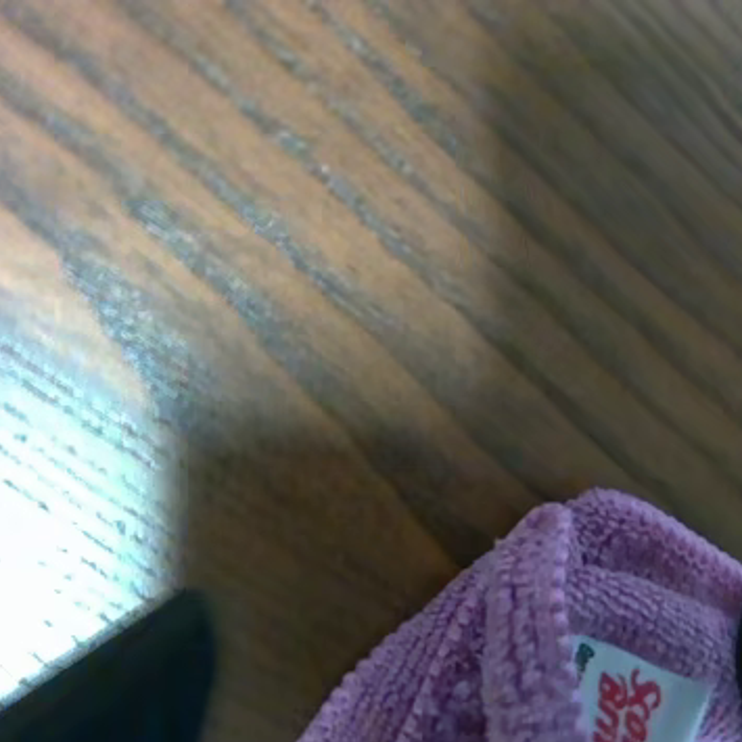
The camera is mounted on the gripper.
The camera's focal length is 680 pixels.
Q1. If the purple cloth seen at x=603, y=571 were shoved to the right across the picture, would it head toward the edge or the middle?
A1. the edge

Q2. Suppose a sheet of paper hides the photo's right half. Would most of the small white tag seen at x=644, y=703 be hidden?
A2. yes

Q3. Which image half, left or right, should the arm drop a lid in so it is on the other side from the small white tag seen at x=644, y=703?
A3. left

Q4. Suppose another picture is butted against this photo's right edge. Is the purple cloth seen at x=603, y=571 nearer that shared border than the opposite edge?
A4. yes

